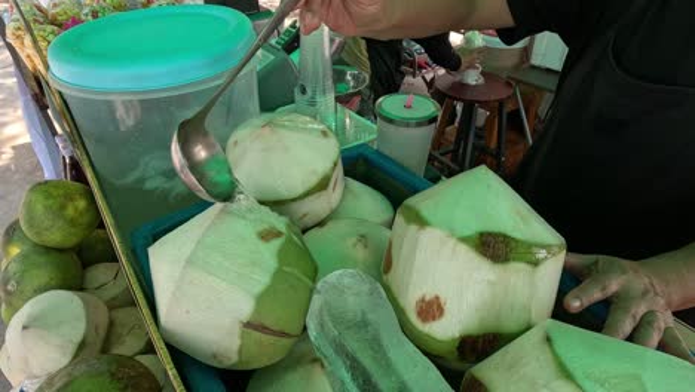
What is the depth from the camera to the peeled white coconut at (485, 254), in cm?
43.4
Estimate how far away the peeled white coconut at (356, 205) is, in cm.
66.7
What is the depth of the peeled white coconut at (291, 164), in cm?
58.9
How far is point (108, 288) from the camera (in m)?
0.724
